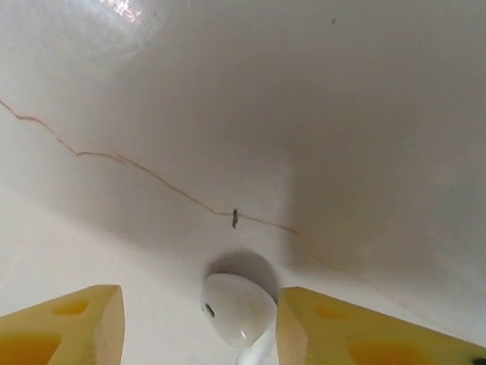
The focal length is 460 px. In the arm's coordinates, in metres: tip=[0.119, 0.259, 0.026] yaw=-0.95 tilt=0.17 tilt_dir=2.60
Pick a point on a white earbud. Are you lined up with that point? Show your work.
White earbud: pixel (239, 307)
Spot straight below the gripper: (208, 268)
Gap right in the image ≈ 0.008 m
Gap up in the image ≈ -0.004 m
Image right, in the arm's axes = (cos(yaw), sin(yaw)) = (cos(-0.95), sin(-0.95)) = (0.582, -0.813)
Image up, in the arm's axes = (-sin(yaw), cos(yaw)) = (0.813, 0.582)
Move = gap right × image right + gap up × image up = 0.008 × (0.582, -0.813) + (-0.004) × (0.813, 0.582) = (0.001, -0.009) m
Target = tip + move = (0.119, 0.259) + (0.001, -0.009) = (0.120, 0.250) m
Length of the move = √(0.001² + (-0.009)²) = 0.009 m
Lined up (within 0.02 m)? 0.009 < 0.02, so yes
